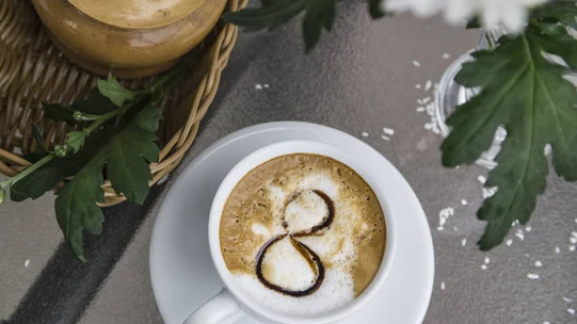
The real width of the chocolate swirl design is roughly 3 centimetres.
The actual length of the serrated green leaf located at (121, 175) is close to 8 centimetres.
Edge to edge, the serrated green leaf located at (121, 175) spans 5 centimetres.
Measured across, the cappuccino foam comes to 9 centimetres.
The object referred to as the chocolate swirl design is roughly 6 centimetres long.
